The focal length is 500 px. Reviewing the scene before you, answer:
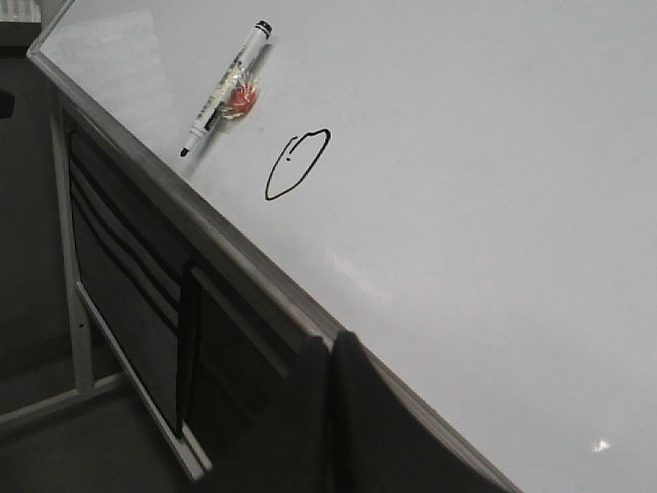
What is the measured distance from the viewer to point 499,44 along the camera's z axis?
33.3 centimetres

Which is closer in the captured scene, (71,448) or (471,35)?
(471,35)

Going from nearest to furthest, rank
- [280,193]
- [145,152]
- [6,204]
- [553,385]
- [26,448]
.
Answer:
1. [553,385]
2. [280,193]
3. [145,152]
4. [6,204]
5. [26,448]

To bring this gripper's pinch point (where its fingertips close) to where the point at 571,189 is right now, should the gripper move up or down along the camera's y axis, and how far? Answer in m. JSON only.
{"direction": "up", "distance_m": 0.057}

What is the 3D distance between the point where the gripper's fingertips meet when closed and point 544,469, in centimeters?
17.0

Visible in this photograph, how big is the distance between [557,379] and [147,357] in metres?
0.623

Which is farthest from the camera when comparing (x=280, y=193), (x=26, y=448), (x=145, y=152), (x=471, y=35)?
(x=26, y=448)

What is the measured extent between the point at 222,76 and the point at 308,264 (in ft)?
0.769

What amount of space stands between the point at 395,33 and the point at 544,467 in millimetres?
306

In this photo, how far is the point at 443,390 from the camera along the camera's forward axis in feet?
0.885

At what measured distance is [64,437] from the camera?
3.768 ft

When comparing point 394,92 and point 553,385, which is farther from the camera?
point 394,92

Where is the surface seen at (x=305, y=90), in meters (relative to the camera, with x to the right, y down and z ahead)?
(-0.022, -0.119, 0.413)

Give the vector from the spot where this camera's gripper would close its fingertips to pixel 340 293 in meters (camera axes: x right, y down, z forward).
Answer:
(0.004, 0.005, 0.208)

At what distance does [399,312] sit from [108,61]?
51.4 centimetres

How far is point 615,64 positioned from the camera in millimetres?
287

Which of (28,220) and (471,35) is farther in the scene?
(28,220)

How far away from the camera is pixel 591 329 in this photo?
245mm

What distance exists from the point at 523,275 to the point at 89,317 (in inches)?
40.19

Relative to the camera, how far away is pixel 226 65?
1.585 ft

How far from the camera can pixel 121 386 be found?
3.973ft

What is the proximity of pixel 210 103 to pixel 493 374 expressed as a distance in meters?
0.320

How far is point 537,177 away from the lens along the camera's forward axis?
286 mm

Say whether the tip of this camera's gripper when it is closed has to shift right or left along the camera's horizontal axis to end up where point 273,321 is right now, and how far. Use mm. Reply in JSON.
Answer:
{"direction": "left", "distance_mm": 43}

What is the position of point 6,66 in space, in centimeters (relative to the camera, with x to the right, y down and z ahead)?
(-56.9, -29.6, 88.4)

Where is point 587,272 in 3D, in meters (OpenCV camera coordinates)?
(0.128, 0.018, 0.254)

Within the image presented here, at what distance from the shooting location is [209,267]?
0.520 meters
